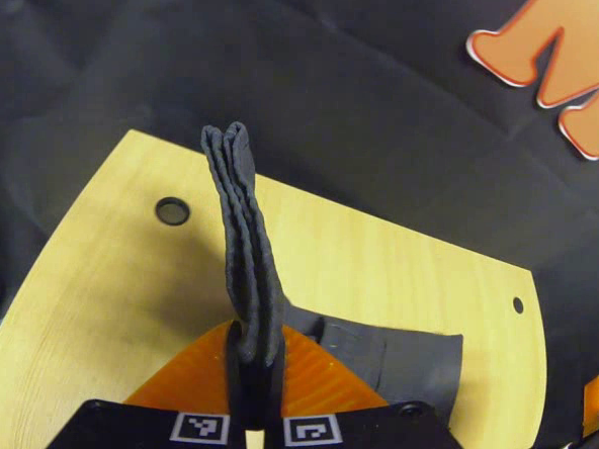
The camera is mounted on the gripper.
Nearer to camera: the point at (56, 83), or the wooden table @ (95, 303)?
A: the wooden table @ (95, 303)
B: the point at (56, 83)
A
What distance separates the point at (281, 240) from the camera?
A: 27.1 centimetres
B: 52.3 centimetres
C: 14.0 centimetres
B
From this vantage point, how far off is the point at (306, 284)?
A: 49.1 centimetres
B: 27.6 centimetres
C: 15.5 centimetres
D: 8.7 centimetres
A
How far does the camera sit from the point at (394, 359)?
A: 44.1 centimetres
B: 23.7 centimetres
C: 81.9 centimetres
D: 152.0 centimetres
A
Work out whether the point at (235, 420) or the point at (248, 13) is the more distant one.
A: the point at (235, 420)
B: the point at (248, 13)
B
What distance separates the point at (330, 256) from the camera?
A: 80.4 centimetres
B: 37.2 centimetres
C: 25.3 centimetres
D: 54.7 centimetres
D
